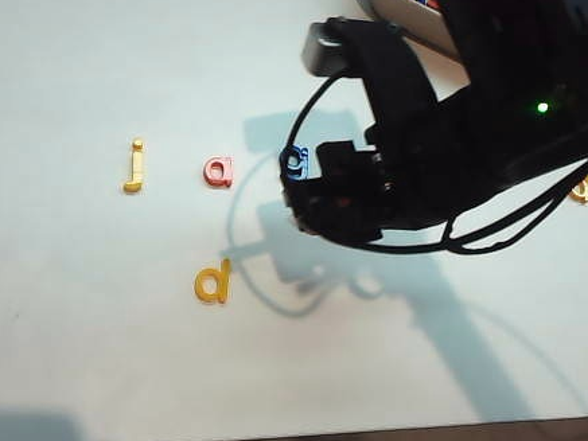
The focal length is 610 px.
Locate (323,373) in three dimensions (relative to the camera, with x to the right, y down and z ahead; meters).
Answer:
(0.021, 0.110, 0.439)

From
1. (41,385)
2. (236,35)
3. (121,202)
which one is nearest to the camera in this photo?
(41,385)

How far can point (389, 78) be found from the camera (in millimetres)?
344

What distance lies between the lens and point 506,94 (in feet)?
0.86

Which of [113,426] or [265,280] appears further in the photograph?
[265,280]

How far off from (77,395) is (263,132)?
0.24 metres

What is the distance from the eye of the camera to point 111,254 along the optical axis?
42.8 centimetres

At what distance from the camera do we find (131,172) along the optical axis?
17.92 inches

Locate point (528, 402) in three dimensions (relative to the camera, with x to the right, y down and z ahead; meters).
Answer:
(0.187, 0.146, 0.478)

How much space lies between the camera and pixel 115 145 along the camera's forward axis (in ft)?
1.51

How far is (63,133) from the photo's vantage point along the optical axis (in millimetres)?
453

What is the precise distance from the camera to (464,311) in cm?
49.2

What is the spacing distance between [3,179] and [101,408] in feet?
0.55

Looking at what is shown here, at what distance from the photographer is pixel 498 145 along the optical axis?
0.27m

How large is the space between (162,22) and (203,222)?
0.18 meters

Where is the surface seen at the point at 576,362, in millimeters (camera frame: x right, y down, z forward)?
(240, 121, 506)

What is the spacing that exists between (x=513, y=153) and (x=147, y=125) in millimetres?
296

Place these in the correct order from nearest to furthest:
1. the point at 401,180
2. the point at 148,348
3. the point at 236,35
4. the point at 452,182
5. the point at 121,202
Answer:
the point at 452,182 → the point at 401,180 → the point at 148,348 → the point at 121,202 → the point at 236,35

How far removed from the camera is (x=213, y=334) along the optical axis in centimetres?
42.7

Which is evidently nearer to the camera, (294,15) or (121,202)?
(121,202)

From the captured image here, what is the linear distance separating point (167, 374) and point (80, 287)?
0.08 metres

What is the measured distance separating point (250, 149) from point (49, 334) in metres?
0.20

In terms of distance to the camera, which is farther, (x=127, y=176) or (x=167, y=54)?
(x=167, y=54)
